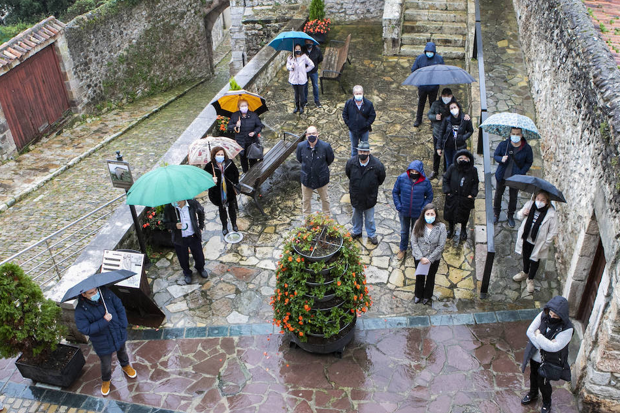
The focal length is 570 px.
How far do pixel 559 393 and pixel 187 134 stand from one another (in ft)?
22.0

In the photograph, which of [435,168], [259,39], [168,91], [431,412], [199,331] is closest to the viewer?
[431,412]

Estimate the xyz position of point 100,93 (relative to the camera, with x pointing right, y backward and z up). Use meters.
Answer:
(-6.85, -18.72, 3.69)

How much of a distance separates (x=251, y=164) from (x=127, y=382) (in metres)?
4.08

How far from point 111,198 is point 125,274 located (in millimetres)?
7096

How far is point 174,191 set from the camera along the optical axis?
21.3 ft

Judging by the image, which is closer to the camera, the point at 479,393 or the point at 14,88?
the point at 479,393

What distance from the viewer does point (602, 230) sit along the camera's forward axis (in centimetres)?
567

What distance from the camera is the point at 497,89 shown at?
10.9 meters

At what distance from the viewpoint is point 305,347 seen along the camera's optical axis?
6342 millimetres

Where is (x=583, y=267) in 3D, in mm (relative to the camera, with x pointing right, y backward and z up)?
(3026, -6349, -680)

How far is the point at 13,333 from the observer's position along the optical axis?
5.86 meters

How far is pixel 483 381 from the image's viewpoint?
601 cm

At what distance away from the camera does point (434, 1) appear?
1408cm

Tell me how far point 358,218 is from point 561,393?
10.9ft

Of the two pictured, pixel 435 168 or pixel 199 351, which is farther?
pixel 435 168

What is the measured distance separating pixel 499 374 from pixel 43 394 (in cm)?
491

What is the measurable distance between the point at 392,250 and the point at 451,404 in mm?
2583

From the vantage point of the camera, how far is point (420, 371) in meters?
6.17

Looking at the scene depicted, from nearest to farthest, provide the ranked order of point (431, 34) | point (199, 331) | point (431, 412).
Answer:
point (431, 412) < point (199, 331) < point (431, 34)

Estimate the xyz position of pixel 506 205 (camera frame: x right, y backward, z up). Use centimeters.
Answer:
(292, -852, 1)

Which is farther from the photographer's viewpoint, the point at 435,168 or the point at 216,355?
the point at 435,168

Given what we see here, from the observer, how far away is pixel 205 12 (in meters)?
23.8
